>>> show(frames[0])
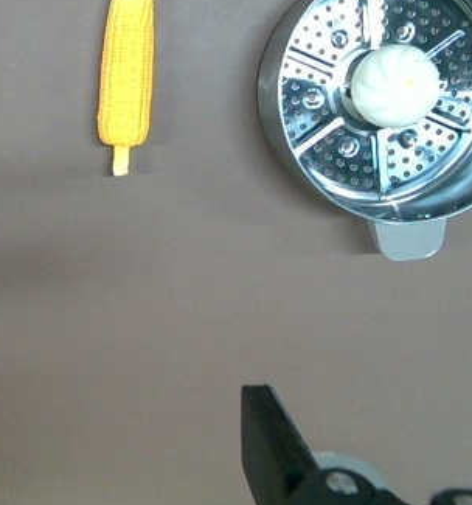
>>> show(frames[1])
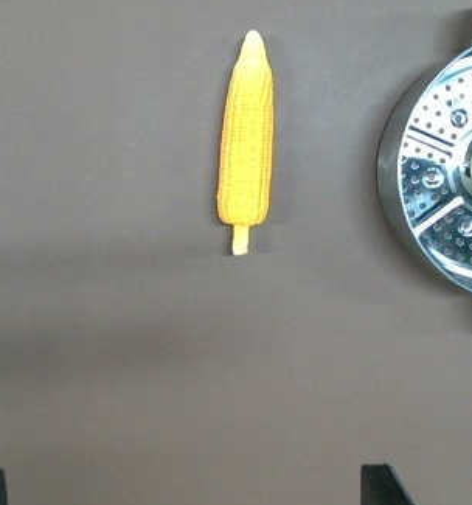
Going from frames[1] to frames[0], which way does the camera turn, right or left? Right
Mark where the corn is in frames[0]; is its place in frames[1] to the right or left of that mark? Right
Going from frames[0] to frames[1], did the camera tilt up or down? Up
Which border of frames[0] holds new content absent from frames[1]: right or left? Right
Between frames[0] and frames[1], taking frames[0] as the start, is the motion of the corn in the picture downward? Yes
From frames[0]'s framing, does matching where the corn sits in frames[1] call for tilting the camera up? Yes
